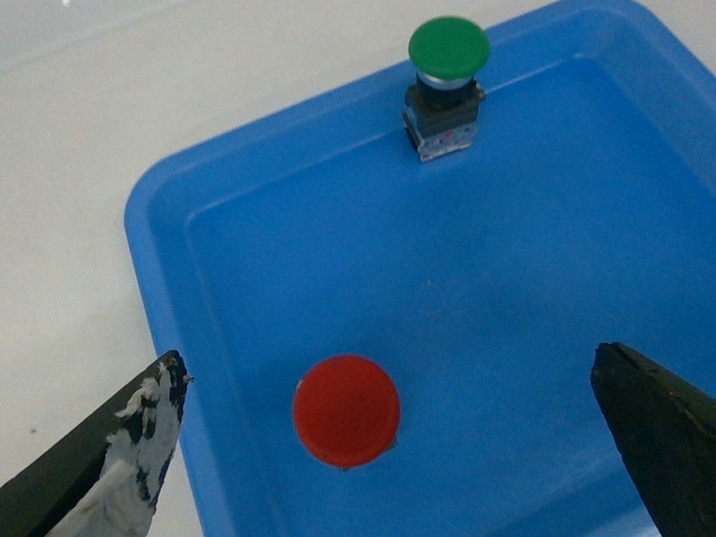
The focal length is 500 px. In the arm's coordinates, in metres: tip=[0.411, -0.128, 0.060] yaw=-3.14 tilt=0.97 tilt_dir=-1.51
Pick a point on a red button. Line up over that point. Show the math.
Red button: at (346, 411)
Where the gripper would land: (399, 414)
Offset right in the image ≈ -0.019 m
Offset up in the image ≈ 0.002 m
Image right, in the arm's axes = (cos(yaw), sin(yaw)) = (cos(-3.14), sin(-3.14)) = (-1.000, -0.002)
Image up, in the arm's axes = (-sin(yaw), cos(yaw)) = (0.002, -1.000)
Move = offset right × image right + offset up × image up = -0.019 × (-1.000, -0.002) + 0.002 × (0.002, -1.000) = (0.019, -0.002) m
Goal = tip + move = (0.411, -0.128) + (0.019, -0.002) = (0.430, -0.130) m
Distance to move = √(0.019² + (-0.002)²) = 0.019 m
Already lined up (within 0.02 m)? 0.019 < 0.02, so yes
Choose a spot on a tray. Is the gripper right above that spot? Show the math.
Tray: at (167, 242)
Where the gripper would land: (399, 414)
Offset right in the image ≈ -0.121 m
Offset up in the image ≈ 0.100 m
Image right, in the arm's axes = (cos(yaw), sin(yaw)) = (cos(-3.14), sin(-3.14)) = (-1.000, -0.002)
Image up, in the arm's axes = (-sin(yaw), cos(yaw)) = (0.002, -1.000)
Move = offset right × image right + offset up × image up = -0.121 × (-1.000, -0.002) + 0.100 × (0.002, -1.000) = (0.121, -0.100) m
Goal = tip + move = (0.411, -0.128) + (0.121, -0.100) = (0.532, -0.228) m
Distance to move = √(0.121² + (-0.100)²) = 0.157 m
Lined up (within 0.02 m)? 0.157 ≥ 0.02, so no
